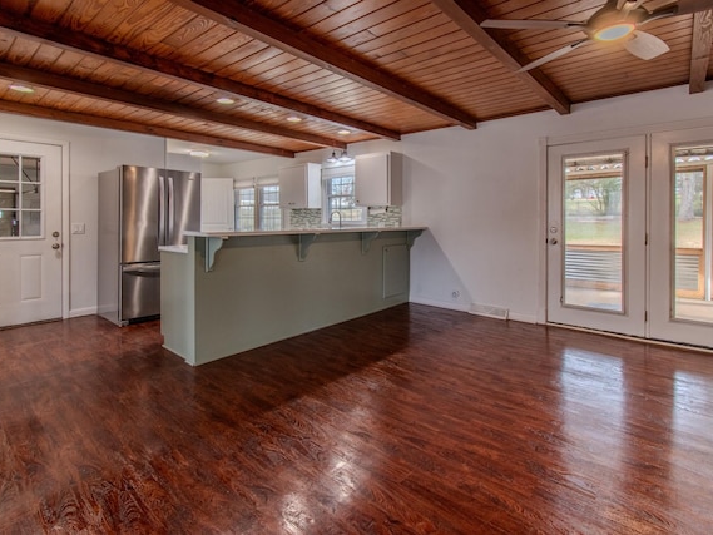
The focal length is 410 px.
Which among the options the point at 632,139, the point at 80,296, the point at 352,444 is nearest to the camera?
the point at 352,444

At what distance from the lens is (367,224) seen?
251 inches

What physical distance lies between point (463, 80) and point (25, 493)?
4146mm

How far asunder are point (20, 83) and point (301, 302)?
303 centimetres

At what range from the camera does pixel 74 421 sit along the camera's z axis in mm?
2394

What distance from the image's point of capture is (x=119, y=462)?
1987mm

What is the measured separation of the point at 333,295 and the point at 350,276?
0.35 m

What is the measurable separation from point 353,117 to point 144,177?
258 cm

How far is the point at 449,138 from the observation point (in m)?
5.44

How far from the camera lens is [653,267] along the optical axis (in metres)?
4.04

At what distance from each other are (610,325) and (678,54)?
2.52m

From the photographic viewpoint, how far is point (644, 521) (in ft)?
5.34

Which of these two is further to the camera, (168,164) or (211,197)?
(211,197)

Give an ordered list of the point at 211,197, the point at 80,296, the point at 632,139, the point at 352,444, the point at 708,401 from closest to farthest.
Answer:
the point at 352,444, the point at 708,401, the point at 632,139, the point at 80,296, the point at 211,197

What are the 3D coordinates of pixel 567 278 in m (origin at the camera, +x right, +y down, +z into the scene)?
(2.35, 0.13, 4.61)

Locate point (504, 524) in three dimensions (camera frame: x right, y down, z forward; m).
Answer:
(0.58, 1.00, 1.61)

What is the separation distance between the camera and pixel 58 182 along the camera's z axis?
4.76m

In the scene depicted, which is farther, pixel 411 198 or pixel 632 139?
pixel 411 198

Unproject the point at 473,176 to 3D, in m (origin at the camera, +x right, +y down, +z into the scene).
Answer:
(1.48, -1.16, 5.25)

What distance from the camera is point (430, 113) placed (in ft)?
14.7

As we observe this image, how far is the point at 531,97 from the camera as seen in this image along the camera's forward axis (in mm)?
4263

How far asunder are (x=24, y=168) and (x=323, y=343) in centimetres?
390

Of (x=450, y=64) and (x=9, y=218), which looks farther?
(x=9, y=218)
